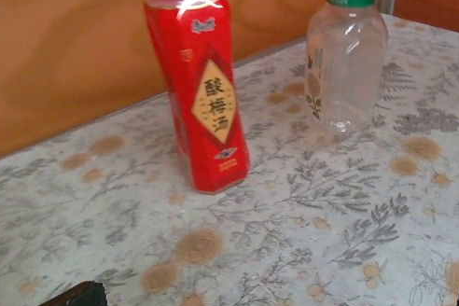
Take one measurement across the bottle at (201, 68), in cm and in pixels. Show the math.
True size ~ 5.3 cm
Edge pixels: (164, 75), (232, 64)
Apparent size = sqrt((232 - 164)**2 + (75 - 64)**2) = 69 px
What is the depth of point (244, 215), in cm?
33.4
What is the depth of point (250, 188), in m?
0.361
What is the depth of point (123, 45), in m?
0.495
